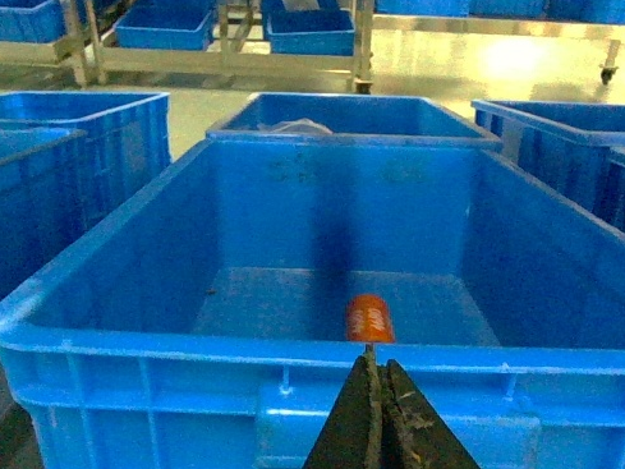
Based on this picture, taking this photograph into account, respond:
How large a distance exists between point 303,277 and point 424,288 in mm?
142

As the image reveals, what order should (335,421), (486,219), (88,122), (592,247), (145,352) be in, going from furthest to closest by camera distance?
(88,122) > (486,219) > (592,247) > (145,352) > (335,421)

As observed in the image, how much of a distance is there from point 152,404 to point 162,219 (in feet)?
0.72

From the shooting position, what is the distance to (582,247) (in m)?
0.35

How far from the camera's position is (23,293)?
218mm

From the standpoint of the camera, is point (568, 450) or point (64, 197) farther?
point (64, 197)

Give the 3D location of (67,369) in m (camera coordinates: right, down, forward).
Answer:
(-0.093, 0.051, 0.192)

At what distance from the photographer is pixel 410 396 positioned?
0.286 ft

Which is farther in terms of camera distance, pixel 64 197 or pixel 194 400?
pixel 64 197

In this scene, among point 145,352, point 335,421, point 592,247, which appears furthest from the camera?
point 592,247

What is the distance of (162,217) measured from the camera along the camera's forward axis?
39.1cm

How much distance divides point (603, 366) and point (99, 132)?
2.228ft

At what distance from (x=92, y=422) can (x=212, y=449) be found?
48 mm

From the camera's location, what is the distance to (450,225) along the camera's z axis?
0.60 m

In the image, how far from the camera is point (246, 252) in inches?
24.23

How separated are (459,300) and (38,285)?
44.7cm

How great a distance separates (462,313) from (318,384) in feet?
1.27

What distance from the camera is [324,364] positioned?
0.18m

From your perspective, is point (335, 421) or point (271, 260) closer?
point (335, 421)

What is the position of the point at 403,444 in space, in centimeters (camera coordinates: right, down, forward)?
(1.3, 3.1, 7.4)

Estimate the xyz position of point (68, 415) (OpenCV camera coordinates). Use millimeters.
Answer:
(-97, 72, 201)

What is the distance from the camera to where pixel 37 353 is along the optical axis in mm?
191

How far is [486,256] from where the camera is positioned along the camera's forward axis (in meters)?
0.53
